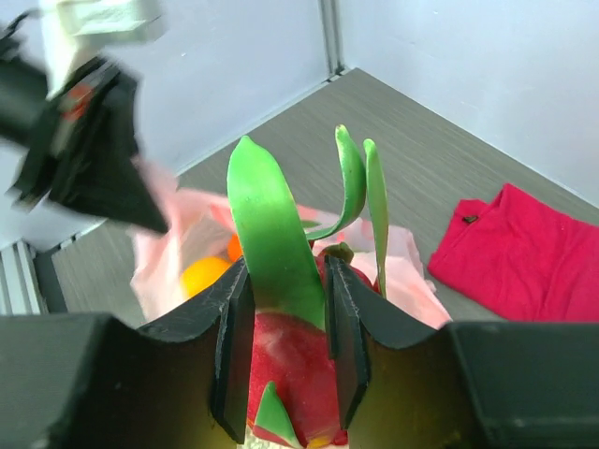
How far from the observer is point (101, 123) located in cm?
23.1

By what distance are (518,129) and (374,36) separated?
0.312 meters

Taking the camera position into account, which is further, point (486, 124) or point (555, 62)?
point (486, 124)

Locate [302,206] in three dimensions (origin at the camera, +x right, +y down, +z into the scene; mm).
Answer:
(3, -29, 599)

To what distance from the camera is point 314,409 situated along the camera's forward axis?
0.457ft

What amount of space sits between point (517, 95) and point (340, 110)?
0.311 meters

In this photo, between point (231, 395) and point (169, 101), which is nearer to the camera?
point (231, 395)

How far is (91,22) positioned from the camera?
0.190m

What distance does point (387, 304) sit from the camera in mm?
96

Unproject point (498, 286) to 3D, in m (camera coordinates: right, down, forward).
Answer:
(0.244, 0.077, 0.449)

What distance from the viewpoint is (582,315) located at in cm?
39.1

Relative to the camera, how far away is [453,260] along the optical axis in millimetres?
483

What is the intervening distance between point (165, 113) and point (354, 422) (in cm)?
68.5

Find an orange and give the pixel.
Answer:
(204, 276)

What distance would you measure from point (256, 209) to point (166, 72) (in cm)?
61.5

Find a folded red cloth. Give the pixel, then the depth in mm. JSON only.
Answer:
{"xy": [533, 253], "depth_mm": 461}

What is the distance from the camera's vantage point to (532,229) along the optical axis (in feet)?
1.564

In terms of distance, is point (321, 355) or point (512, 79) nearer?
point (321, 355)

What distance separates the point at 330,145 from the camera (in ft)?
2.198
